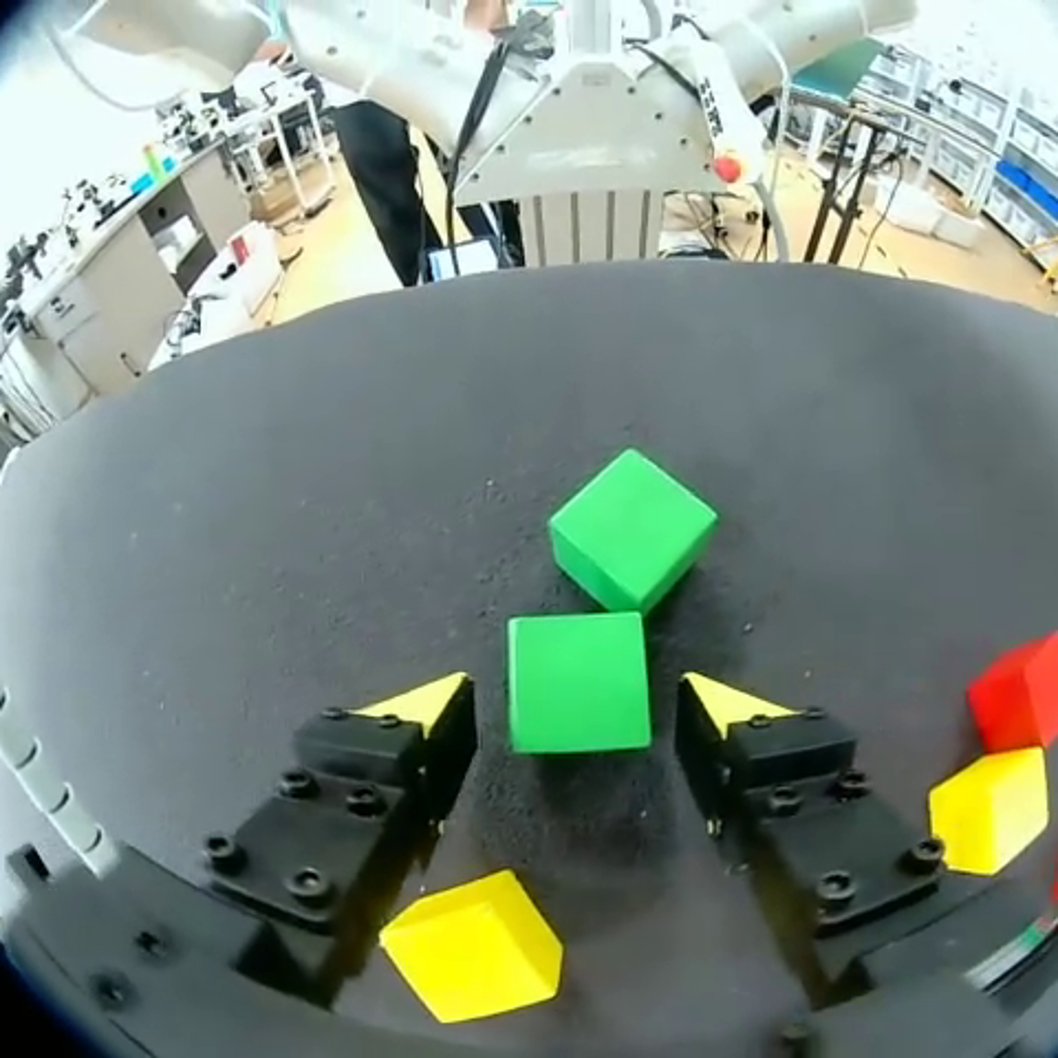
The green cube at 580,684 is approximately 29 mm in width.
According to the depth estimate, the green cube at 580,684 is 93 mm from the camera.
